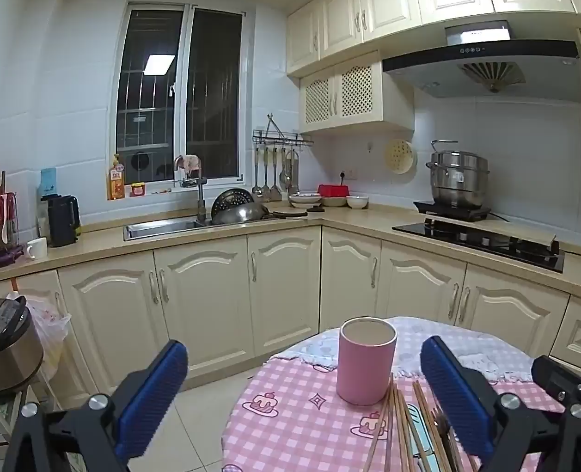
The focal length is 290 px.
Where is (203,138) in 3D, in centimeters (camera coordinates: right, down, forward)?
(-57.1, -64.0, 172.9)

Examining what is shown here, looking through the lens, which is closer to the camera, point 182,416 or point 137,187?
point 182,416

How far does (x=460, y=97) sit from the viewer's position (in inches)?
49.26

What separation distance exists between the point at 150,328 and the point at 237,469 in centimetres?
101.1

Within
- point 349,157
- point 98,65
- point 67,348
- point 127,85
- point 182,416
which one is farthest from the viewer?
point 349,157

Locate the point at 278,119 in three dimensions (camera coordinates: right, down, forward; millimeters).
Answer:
(-90, -828, 1897)

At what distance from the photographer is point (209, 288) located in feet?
4.006

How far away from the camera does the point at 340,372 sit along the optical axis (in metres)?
0.371

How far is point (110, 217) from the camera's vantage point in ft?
4.624

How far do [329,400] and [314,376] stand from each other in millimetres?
62

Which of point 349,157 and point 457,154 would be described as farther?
point 349,157

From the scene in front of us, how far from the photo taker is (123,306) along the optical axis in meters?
1.005

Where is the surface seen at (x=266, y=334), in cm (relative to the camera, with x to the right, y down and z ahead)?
(-12.9, 52.3, 145.5)

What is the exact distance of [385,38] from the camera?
3.751ft

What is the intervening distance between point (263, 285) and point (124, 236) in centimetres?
71.5

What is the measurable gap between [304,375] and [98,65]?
6.041 feet

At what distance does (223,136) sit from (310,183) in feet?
2.423

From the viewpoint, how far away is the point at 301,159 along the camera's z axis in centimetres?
206.0

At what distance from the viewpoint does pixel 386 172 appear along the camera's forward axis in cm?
179.0

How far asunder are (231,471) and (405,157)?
1750 millimetres

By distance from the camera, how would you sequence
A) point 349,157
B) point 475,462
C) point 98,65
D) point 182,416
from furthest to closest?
point 349,157
point 98,65
point 182,416
point 475,462

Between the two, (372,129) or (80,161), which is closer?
(80,161)

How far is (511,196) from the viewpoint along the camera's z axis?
1.121m
